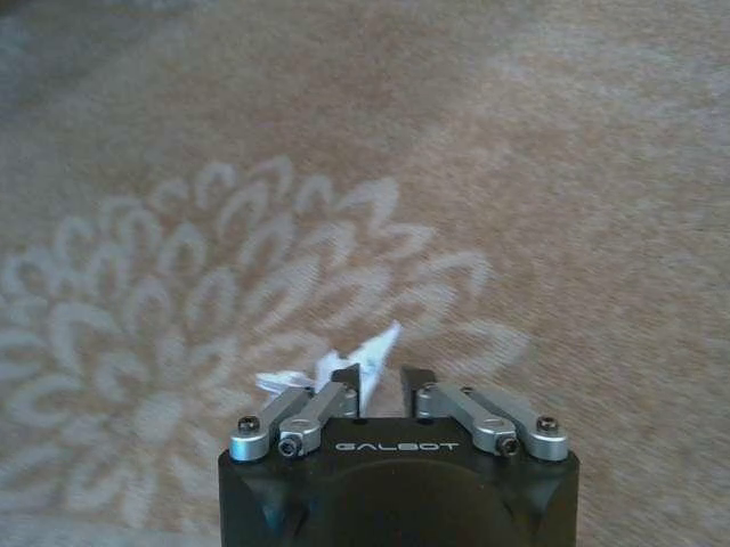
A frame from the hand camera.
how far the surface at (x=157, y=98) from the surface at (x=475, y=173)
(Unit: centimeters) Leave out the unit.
34.6
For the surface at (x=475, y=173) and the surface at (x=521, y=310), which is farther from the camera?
surface at (x=475, y=173)
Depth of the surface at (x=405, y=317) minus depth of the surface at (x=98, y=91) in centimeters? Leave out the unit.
-20.7
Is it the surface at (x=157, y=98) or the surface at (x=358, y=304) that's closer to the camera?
surface at (x=358, y=304)
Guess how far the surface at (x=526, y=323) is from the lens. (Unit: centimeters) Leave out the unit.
27.4
